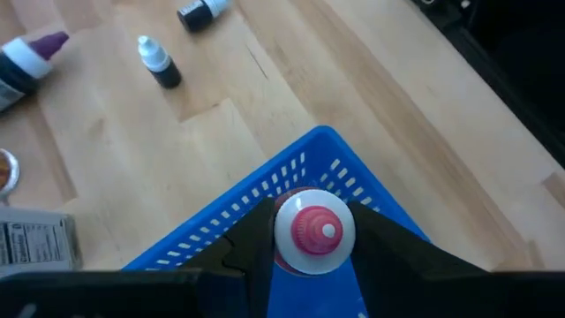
(1) Measure the width of the cap at (155, 57) from the image. Answer in cm. Digits only.
Solution: 1.5
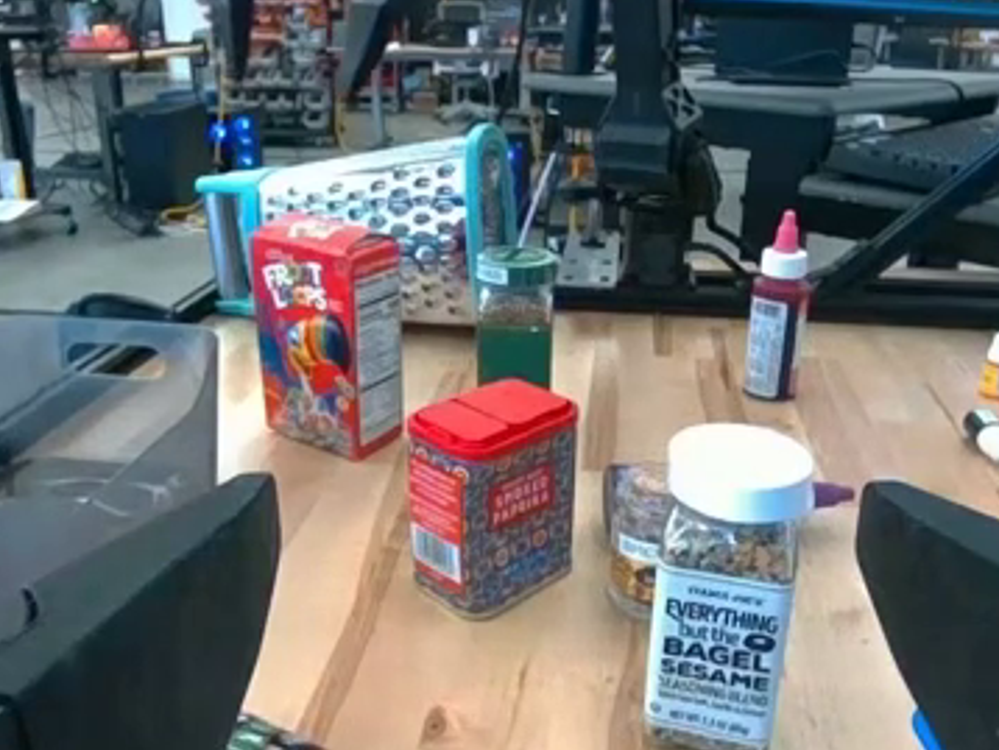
(2) Measure the width of the cereal box at (325, 263) from the image. Answer in cm. Digits only.
Solution: 8.5
